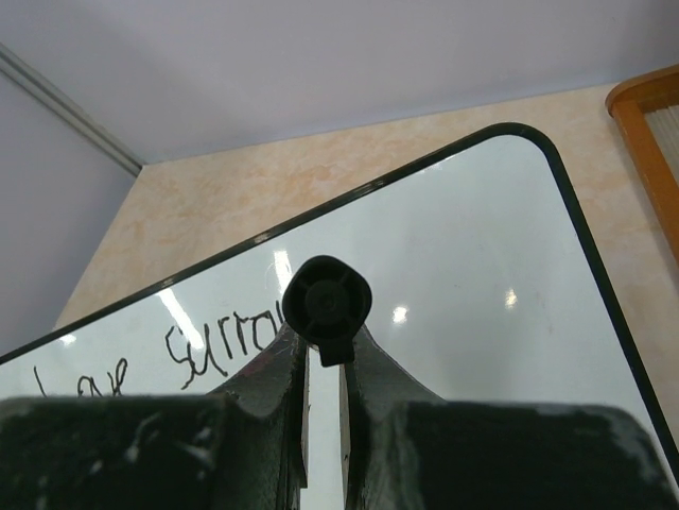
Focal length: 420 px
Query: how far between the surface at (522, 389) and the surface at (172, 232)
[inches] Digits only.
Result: 23.9
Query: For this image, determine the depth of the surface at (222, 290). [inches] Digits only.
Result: 9.8
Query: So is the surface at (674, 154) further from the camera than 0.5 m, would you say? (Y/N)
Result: N
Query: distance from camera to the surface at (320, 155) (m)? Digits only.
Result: 0.606
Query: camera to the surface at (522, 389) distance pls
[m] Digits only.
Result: 0.215
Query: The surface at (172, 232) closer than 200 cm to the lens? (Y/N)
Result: Y
